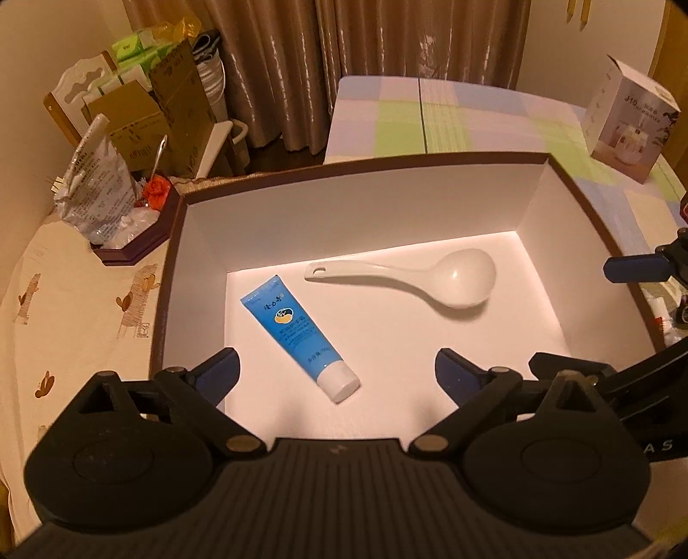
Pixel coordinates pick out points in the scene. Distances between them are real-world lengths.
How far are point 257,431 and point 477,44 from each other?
5.352 ft

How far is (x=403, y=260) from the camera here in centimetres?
32.6

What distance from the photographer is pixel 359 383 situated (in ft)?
0.820

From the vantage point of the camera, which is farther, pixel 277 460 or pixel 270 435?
pixel 270 435

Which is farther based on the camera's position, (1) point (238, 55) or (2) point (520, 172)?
(1) point (238, 55)

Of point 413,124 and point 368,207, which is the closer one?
point 368,207

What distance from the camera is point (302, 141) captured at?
1.617m

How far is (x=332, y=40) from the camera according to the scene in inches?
44.56

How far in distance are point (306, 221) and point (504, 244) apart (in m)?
0.222

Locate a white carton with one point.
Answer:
(628, 125)

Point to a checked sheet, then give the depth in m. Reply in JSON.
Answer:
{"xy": [473, 116], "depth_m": 0.475}

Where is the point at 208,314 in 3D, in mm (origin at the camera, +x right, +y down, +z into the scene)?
(-113, 36, 263)

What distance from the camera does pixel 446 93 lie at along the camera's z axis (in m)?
0.524

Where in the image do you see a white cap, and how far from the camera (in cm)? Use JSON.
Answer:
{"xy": [338, 381], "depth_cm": 23.8}

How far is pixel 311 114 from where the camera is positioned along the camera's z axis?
1448mm

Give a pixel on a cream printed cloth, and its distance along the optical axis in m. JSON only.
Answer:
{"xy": [86, 310], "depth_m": 0.661}

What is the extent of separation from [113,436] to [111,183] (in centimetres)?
93.3

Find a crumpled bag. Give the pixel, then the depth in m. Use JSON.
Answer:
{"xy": [125, 241], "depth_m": 0.692}

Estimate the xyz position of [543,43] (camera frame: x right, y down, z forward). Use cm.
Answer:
(83.7, -93.6, 83.8)

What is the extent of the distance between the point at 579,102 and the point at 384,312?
1.089 meters

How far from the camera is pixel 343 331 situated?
0.954 ft

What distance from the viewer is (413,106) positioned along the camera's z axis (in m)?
0.495

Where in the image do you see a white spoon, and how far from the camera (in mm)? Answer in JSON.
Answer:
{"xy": [430, 280], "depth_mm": 296}
